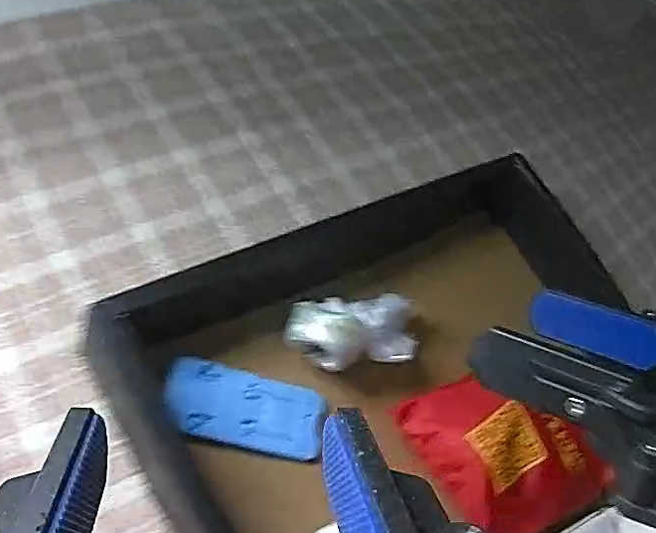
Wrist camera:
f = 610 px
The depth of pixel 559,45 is 0.70 m.
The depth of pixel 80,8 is 0.39 m.
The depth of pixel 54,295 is 0.28 m.
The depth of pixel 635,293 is 0.49 m.
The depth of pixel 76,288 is 0.29 m.
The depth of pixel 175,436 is 0.23 m.
